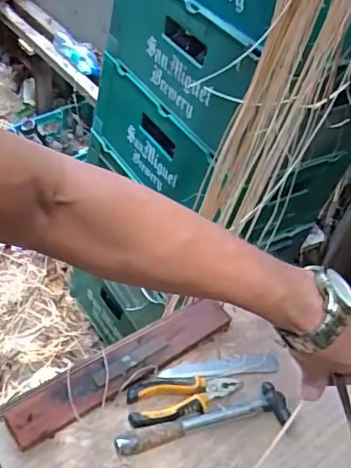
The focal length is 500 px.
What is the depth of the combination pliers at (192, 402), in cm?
66.3
